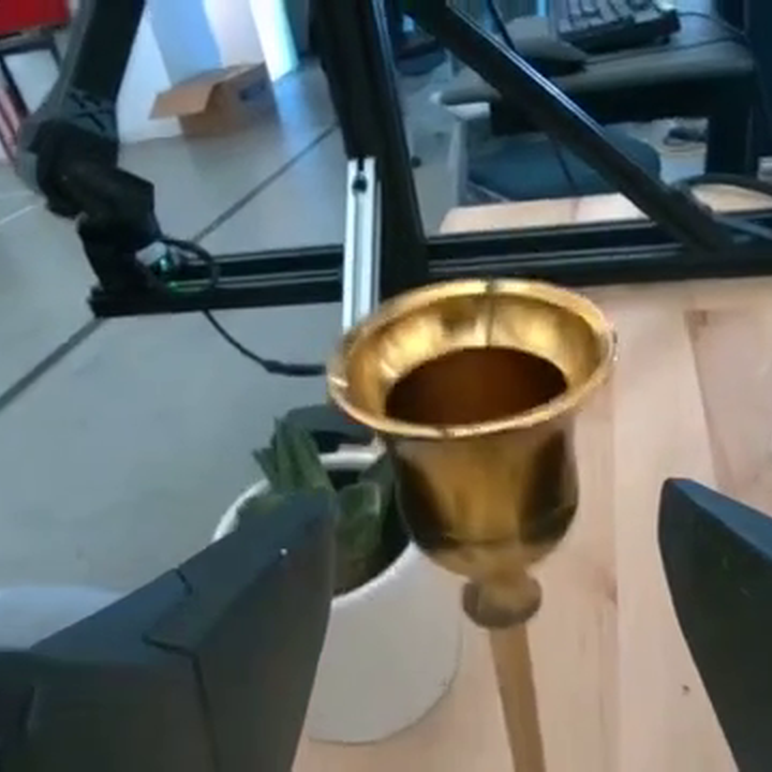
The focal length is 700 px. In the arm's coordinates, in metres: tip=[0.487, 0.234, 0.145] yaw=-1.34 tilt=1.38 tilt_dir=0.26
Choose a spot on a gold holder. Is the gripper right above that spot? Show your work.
Gold holder: pixel (468, 372)
Spot straight below the gripper: (506, 509)
Offset right in the image ~ -0.002 m
Offset up in the image ~ -0.001 m
Image right, in the arm's axes = (cos(yaw), sin(yaw)) = (cos(-1.34), sin(-1.34)) = (0.229, -0.973)
Image up, in the arm's axes = (-sin(yaw), cos(yaw)) = (0.973, 0.229)
Move = offset right * image right + offset up * image up = -0.002 * (0.229, -0.973) + (-0.001) * (0.973, 0.229) = (-0.001, 0.002) m
New position = tip + move = (0.487, 0.234) + (-0.001, 0.002) = (0.486, 0.236) m
Distance to move = sqrt((-0.001)**2 + 0.002**2) = 0.002 m
Lined up (within 0.02 m)? 0.002 < 0.02, so yes
